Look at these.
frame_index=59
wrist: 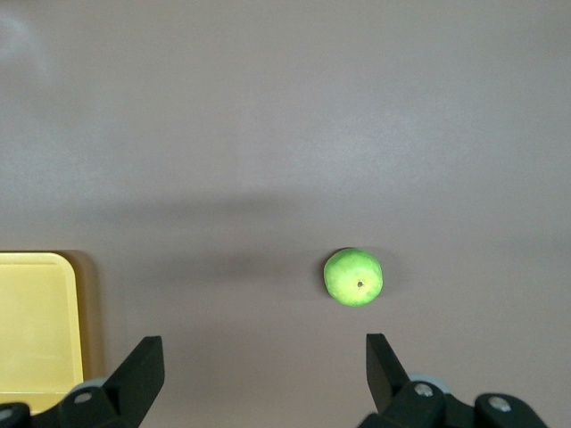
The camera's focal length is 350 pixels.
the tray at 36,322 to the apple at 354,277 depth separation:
95 mm
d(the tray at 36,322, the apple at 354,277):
501 mm
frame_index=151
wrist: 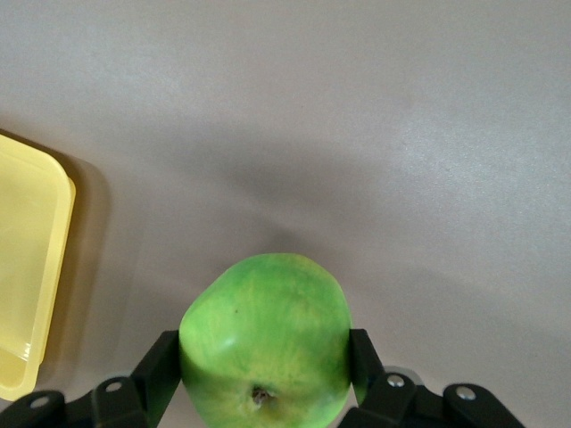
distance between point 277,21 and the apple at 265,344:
241 mm
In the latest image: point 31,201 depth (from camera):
340 mm
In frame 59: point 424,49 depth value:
468 mm
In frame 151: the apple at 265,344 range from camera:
119 mm
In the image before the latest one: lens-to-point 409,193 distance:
493 mm
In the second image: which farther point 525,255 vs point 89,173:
point 89,173
